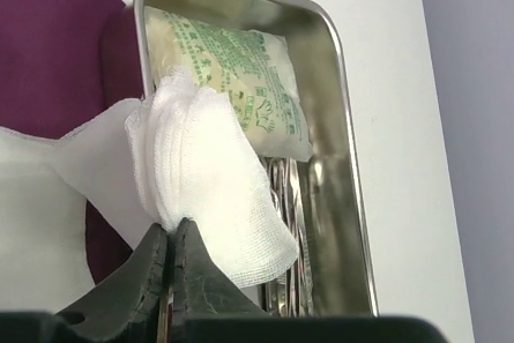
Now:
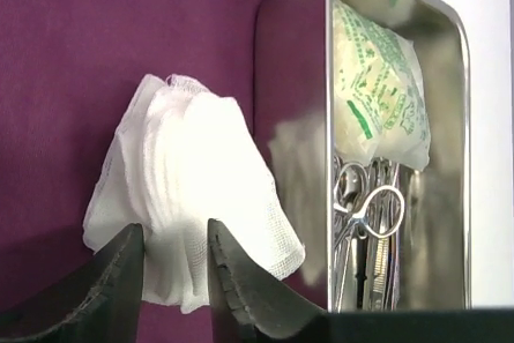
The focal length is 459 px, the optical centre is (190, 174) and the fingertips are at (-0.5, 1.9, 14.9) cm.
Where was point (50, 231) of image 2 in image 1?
out of view
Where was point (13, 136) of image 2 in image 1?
out of view
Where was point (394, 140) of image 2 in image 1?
[260, 139]
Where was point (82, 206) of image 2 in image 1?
out of view
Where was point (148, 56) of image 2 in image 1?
out of view
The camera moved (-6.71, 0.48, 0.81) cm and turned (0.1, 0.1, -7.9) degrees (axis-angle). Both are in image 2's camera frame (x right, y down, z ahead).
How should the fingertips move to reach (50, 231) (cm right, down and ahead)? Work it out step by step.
Same point in image 1: out of view, so can't triangulate
Estimated depth: about 15.1 cm
Right of the camera = (x - centre x) * depth / focal length = (50 - 190) * 15.1 / 459 = -4.6 cm
Down from the camera = (y - centre y) * depth / focal length = (231 - 174) * 15.1 / 459 = 1.9 cm
Offset = (right, down, depth) - fingertips = (-4.6, 1.9, 15.1) - (-0.5, 1.9, 14.9) = (-4.1, 0.0, 0.2) cm
Is that point where the fingertips would close? maybe
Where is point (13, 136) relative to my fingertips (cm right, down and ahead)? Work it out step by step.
Same point in image 1: out of view, so can't triangulate
Estimated depth: about 14.3 cm
Right of the camera = (x - centre x) * depth / focal length = (13 - 190) * 14.3 / 459 = -5.5 cm
Down from the camera = (y - centre y) * depth / focal length = (136 - 174) * 14.3 / 459 = -1.2 cm
Offset = (right, down, depth) - fingertips = (-5.5, -1.2, 14.3) - (-0.5, 1.9, 14.9) = (-5.0, -3.1, -0.6) cm
Is that point where the fingertips would close? no
